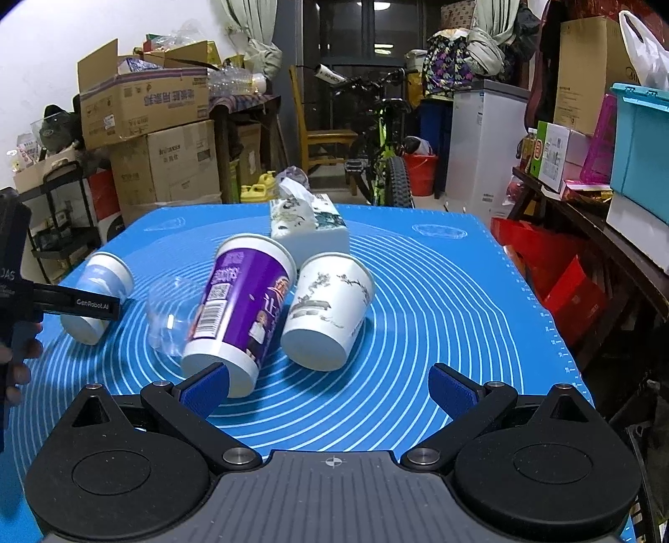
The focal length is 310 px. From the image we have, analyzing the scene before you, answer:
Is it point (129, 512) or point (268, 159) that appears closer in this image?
point (129, 512)

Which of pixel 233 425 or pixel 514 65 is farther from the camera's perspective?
pixel 514 65

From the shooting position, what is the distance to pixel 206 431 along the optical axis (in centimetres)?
6.4

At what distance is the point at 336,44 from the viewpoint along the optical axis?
230.6 cm

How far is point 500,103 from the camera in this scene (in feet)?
3.373

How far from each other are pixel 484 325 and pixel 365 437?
0.168 metres

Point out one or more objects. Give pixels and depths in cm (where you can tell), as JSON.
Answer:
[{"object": "cluttered table", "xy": [594, 201], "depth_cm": 59.5}, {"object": "white ink-print cup", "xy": [328, 309], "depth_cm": 22.0}, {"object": "purple cup", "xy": [243, 309], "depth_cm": 21.2}, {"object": "tissue box", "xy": [307, 228], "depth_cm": 34.1}, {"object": "bicycle", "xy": [385, 155]}, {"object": "clear plastic cup", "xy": [174, 311]}]

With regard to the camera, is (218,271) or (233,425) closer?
(233,425)

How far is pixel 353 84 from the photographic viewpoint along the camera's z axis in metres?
1.180

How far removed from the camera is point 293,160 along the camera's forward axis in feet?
6.785

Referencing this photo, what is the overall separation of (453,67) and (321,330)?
209.0 centimetres

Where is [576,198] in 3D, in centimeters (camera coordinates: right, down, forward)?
(65.4, -25.7, 63.1)

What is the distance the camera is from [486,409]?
7.4 centimetres

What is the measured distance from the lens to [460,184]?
151.4cm

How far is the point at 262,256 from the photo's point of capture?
9.91 inches

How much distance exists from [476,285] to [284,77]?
203.2 centimetres

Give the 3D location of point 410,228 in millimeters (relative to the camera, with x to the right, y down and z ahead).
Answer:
(116, -100, 469)

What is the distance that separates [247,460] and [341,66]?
10.488 ft
